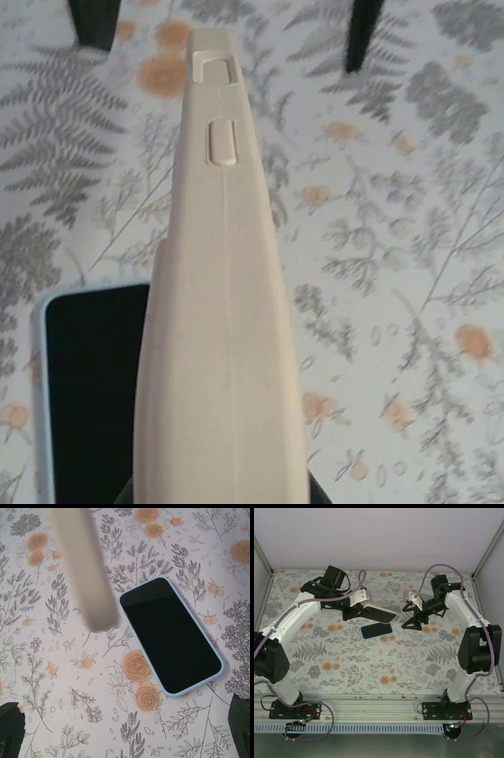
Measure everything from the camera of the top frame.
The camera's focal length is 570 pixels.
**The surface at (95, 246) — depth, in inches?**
~13.7 in

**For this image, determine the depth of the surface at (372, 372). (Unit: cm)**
~33.2 cm

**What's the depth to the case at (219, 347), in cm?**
~6.6 cm

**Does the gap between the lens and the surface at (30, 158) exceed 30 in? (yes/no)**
No

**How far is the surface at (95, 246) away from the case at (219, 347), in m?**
~0.298 m

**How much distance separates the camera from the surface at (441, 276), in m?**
~0.364 m

